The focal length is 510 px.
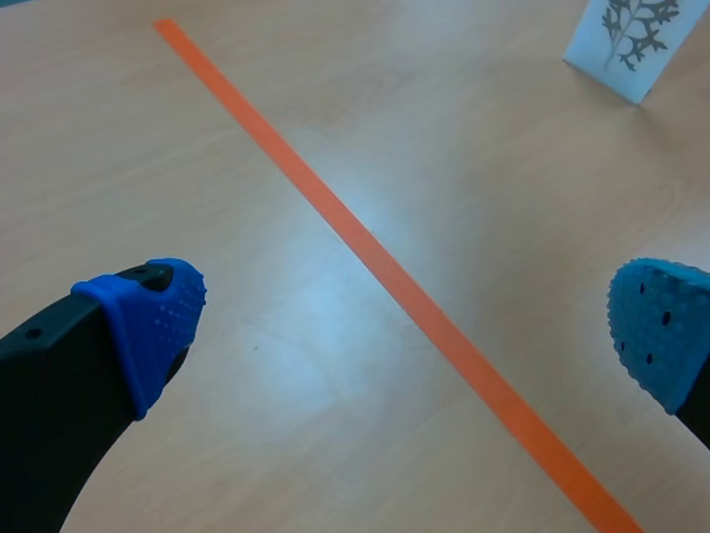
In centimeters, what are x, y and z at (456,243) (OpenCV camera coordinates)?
(7.3, -1.7, 36.8)

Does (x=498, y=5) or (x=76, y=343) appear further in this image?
(x=498, y=5)

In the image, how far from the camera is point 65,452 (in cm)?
7.6

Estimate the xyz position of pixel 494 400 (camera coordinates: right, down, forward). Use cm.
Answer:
(8.3, 8.0, 30.4)

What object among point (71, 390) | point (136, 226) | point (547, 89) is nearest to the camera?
point (71, 390)

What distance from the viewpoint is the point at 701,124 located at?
0.464 meters

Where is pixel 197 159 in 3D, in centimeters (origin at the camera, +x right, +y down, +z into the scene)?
(-12.2, -8.3, 39.9)

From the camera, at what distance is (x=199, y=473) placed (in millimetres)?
273

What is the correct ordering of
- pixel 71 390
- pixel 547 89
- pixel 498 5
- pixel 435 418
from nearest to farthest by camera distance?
pixel 71 390, pixel 435 418, pixel 547 89, pixel 498 5

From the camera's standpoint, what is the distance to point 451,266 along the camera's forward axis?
357 mm

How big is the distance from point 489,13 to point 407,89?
172 mm

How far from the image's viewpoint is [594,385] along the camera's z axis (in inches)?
12.33

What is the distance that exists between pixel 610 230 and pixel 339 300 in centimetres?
21.7

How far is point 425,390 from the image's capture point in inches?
12.02

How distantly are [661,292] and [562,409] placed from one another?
0.771ft

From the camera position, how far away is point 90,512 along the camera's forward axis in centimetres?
26.0

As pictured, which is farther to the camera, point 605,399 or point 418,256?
point 418,256

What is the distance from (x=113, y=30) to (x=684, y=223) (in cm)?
53.4

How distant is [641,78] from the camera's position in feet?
1.501

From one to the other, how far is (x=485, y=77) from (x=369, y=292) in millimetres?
270

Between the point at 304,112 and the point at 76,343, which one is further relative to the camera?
the point at 304,112

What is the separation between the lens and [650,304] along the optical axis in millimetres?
96

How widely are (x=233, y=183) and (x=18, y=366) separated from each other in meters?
0.333
